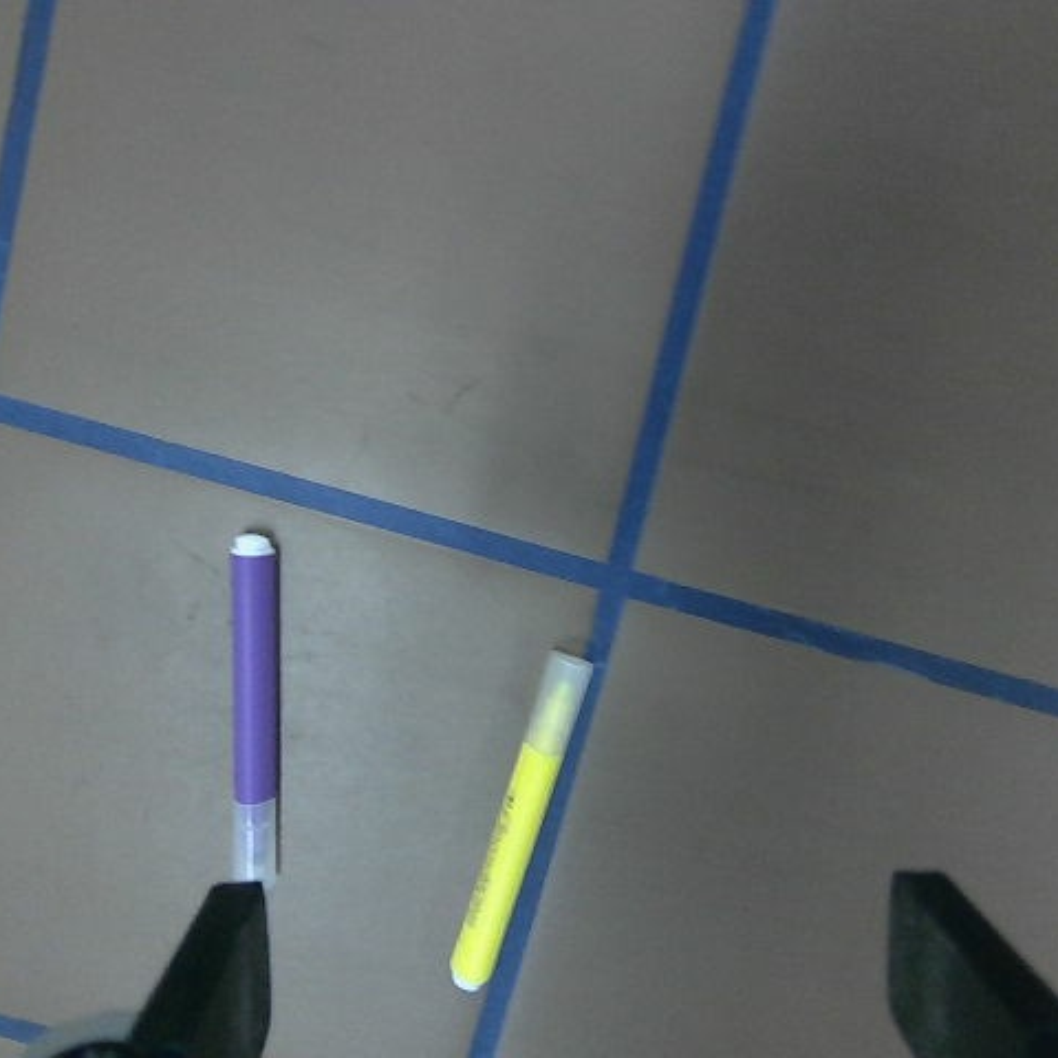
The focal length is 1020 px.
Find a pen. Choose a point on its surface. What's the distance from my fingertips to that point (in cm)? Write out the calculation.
Where the fingertips would meet: pixel (572, 899), depth ≈ 16.0 cm
Pen: pixel (567, 673), depth ≈ 37.2 cm
Ahead = object depth − fingertip depth = 37.2 − 16.0 = 21.2 cm
Right of the fingertips ≈ 1.5 cm
Down from the fingertips ≈ -0.6 cm
Straight-line distance = √(ahead² + right² + down²) = √(21.2² + 1.5² + (-0.6)²) = 21.3 cm
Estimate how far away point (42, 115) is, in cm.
35.7
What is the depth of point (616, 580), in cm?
37.5
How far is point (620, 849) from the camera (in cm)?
38.9
